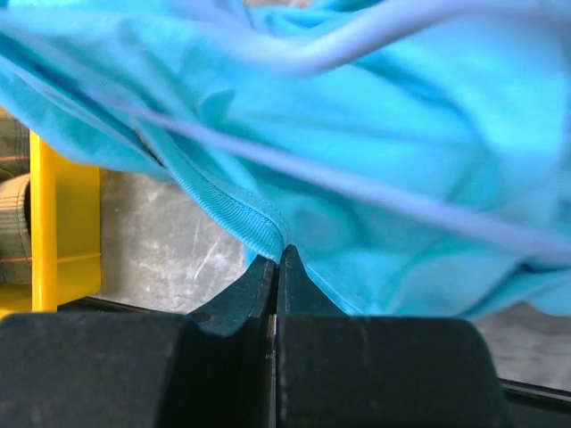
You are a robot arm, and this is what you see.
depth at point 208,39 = 0.170 m
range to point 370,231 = 0.184 m
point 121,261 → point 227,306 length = 0.256 m
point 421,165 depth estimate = 0.159 m
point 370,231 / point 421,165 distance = 0.044 m
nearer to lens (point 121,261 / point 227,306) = Point 227,306
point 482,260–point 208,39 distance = 0.167 m
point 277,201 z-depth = 0.183 m
